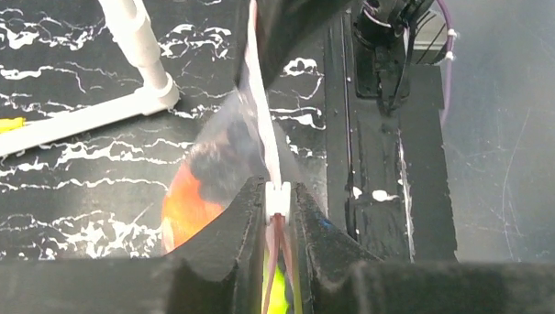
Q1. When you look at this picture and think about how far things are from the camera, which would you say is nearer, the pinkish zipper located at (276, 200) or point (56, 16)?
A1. pinkish zipper located at (276, 200)

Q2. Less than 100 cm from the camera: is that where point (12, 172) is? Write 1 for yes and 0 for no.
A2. 1

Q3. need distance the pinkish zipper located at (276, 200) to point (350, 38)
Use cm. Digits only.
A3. 46

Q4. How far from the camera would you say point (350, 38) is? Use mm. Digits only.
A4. 535

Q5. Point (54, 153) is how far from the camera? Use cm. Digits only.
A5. 49

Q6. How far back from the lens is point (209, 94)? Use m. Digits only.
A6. 0.51

